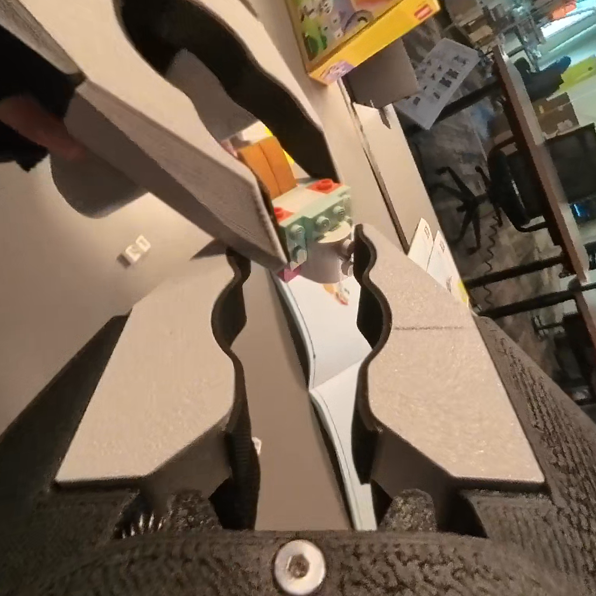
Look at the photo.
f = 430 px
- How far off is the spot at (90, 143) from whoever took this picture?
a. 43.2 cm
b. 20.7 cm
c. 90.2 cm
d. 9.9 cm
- d.
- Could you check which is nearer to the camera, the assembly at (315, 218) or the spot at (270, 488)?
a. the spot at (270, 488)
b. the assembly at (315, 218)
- b.
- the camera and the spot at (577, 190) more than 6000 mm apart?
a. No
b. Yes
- a.
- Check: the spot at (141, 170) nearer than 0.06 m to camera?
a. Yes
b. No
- b.
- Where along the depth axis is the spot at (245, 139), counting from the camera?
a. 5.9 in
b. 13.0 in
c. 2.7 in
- b.
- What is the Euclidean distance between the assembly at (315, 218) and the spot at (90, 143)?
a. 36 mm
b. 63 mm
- b.
